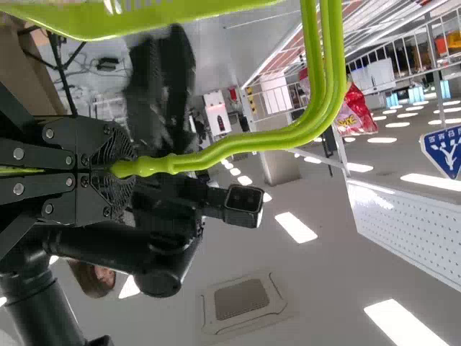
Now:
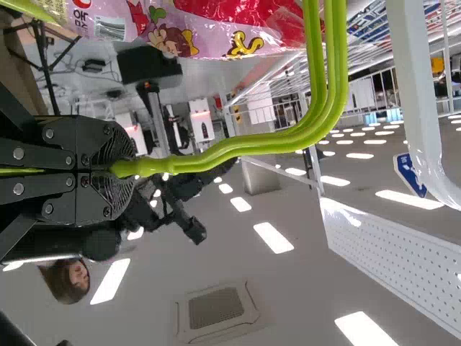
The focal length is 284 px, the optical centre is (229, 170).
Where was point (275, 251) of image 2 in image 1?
[298, 240]
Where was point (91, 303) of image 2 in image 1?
[119, 297]
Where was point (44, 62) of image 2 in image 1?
[58, 61]
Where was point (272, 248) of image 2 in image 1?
[295, 237]
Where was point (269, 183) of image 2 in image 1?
[289, 172]
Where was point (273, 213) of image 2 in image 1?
[295, 203]
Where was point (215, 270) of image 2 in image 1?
[238, 262]
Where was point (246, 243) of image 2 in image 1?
[268, 234]
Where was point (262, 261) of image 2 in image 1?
[285, 251]
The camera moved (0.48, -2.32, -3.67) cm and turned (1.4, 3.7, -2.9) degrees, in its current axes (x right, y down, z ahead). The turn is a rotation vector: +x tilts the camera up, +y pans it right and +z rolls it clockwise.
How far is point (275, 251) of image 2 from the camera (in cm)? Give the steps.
Match in image 1: (298, 240)
Lens distortion: small
Corrected for the turn = (298, 240) rotated by (-1.4, -3.7, 2.9) degrees = (275, 249)
Shift in y = 249 - 251 = -2 px, too small to triangulate
Depth: about 383.8 cm
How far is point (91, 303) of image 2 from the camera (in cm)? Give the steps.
Match in image 1: (119, 297)
Lens distortion: small
Corrected for the turn = (119, 297) rotated by (-1.4, -3.7, 2.9) degrees = (89, 303)
Shift in x = 89 - 91 = -2 px, too small to triangulate
Depth: about 347.2 cm
